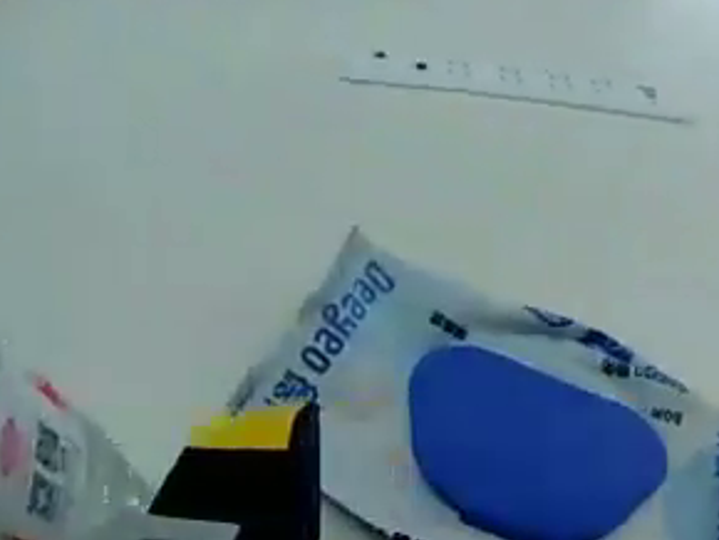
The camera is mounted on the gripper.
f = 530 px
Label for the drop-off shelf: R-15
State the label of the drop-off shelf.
The drop-off shelf's label is R-15.
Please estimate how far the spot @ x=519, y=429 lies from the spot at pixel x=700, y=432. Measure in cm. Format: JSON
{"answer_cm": 8.4}
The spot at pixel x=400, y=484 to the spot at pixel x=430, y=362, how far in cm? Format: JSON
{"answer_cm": 5.5}
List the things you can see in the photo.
There is a white packet with a blue patch and blue lettering, a clear and white plastic package with a red mark, a black and yellow piece at the bottom edge, and a white strip with a row of marks, all against a pale surface.
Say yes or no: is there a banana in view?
No, there is no banana in view.
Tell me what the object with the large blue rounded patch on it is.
It is a soft white packet with blue lettering, which looks like a pack of wipes or tissues.
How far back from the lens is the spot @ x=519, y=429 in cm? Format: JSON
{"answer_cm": 19.9}
